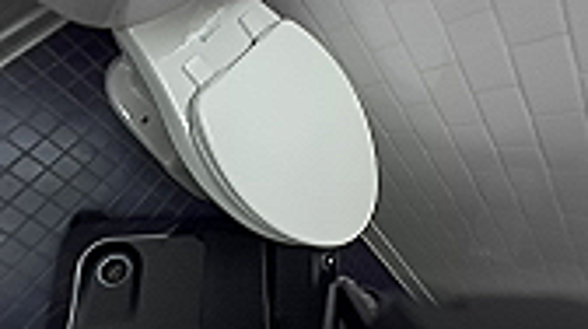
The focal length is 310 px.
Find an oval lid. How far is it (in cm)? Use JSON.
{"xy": [281, 124], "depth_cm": 58.5}
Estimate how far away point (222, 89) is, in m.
0.521
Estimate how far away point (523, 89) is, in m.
0.548
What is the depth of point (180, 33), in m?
0.507
